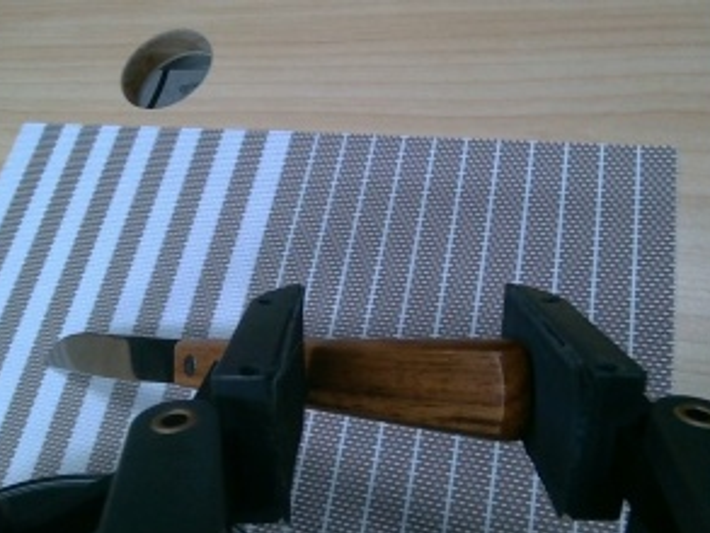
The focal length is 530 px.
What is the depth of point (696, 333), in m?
0.170
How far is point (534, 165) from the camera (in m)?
0.202
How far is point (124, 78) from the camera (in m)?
0.268
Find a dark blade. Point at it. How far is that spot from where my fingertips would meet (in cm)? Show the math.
Where the fingertips would meet: pixel (401, 321), depth ≈ 11.2 cm
Dark blade: pixel (127, 357), depth ≈ 18.8 cm
Ahead = object depth − fingertip depth = 18.8 − 11.2 = 7.6 cm
Right of the fingertips ≈ -9.2 cm
Down from the fingertips ≈ 1.7 cm
Total distance = √(ahead² + right² + down²) = √(7.6² + (-9.2)² + 1.7²) = 12.1 cm
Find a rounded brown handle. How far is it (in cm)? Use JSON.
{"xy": [437, 384], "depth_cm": 9.2}
